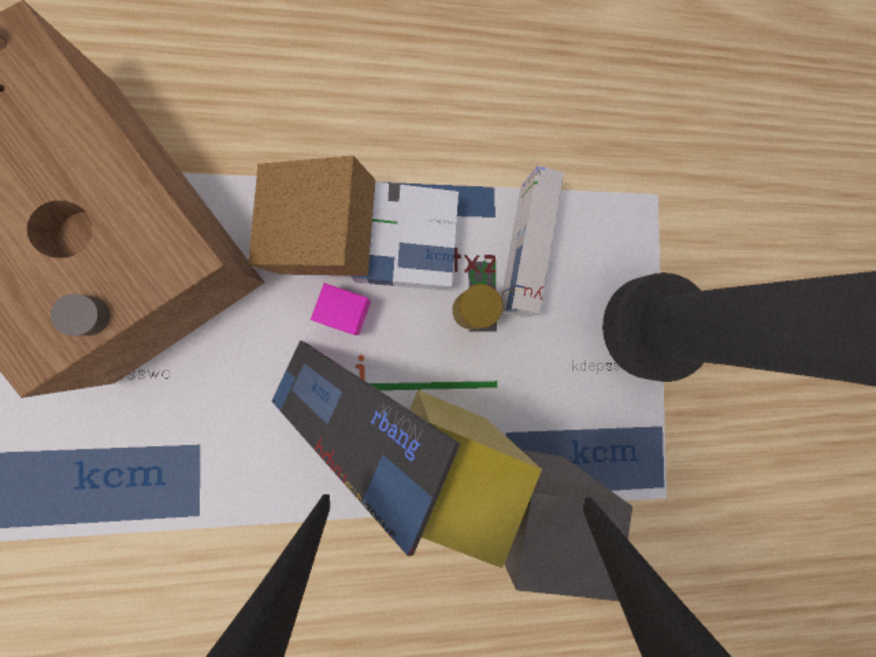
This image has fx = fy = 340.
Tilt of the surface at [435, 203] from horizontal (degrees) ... 0
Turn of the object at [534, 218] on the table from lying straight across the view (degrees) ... 79
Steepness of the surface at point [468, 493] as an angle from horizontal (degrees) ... 0
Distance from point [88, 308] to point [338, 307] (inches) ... 5
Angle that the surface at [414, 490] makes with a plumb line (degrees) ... 41
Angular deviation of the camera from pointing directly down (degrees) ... 7
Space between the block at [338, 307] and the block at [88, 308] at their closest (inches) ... 2
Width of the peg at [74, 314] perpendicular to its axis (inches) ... 1
